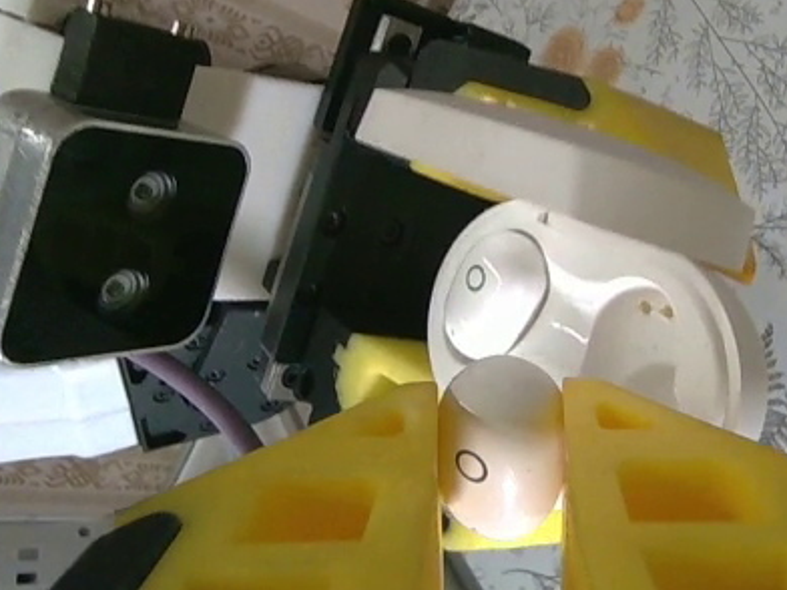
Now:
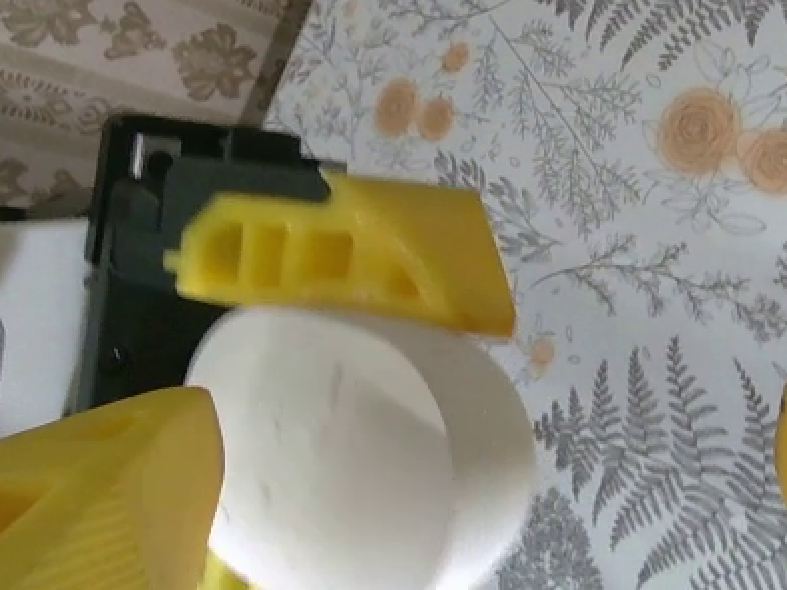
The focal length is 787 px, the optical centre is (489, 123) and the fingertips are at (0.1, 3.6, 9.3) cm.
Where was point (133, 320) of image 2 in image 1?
[352, 188]
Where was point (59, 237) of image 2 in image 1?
[291, 100]
